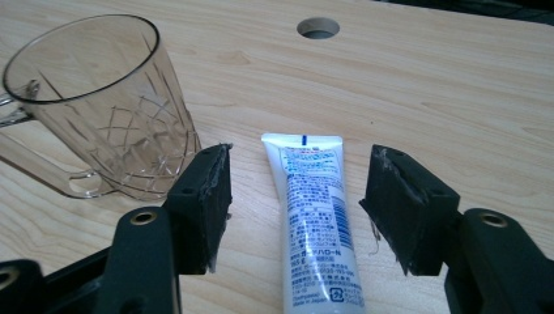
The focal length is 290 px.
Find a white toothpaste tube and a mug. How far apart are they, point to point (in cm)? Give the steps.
White toothpaste tube: at (322, 288), depth ≈ 12.9 cm
Mug: at (90, 83), depth ≈ 18.9 cm
Gap in the image plane ≈ 18.2 cm
Depth gap = 18.9 - 12.9 = 6.0 cm
Distance = √(gap in the image plane² + depth gap²) = √(18.2² + 6.0²) = 19.2 cm
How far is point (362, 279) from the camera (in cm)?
16.5
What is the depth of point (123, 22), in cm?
16.5
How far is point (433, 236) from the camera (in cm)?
7.4
